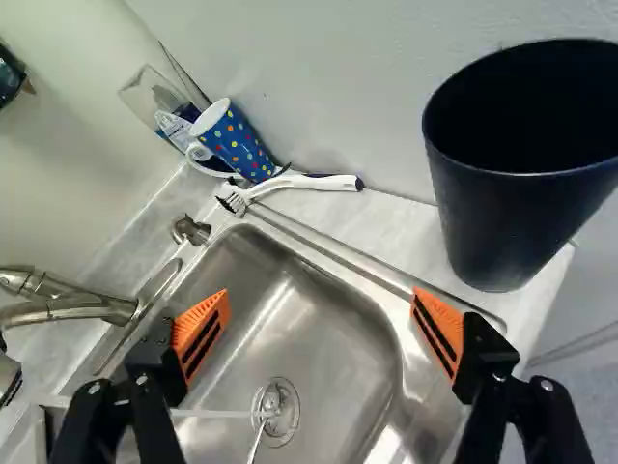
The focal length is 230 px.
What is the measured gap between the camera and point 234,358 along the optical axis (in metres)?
0.536

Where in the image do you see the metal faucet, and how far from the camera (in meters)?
[72,307], 0.340 meters

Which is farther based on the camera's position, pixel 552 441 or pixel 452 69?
pixel 452 69

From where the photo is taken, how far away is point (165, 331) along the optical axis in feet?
0.393

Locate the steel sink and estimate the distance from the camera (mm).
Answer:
[328,342], 466 mm

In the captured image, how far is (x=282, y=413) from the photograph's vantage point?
45.0cm

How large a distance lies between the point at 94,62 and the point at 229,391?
0.665m

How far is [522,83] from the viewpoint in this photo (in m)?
0.120

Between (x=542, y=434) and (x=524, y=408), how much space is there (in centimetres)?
1.3

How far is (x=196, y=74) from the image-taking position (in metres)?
0.391

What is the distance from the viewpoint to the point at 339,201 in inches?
13.77

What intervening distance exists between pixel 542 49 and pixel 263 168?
1.342ft

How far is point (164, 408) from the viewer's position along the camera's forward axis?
93mm

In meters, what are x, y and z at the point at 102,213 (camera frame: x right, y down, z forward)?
(-0.420, -0.054, 0.444)

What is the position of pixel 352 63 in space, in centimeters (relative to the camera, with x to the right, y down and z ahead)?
(2.9, -14.9, 19.2)

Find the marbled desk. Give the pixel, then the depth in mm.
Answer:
(396, 231), 282 mm

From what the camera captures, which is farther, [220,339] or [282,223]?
[220,339]

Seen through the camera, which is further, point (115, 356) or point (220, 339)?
point (220, 339)

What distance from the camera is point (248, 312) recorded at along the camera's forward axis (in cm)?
54.4

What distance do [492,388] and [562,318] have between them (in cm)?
35.2
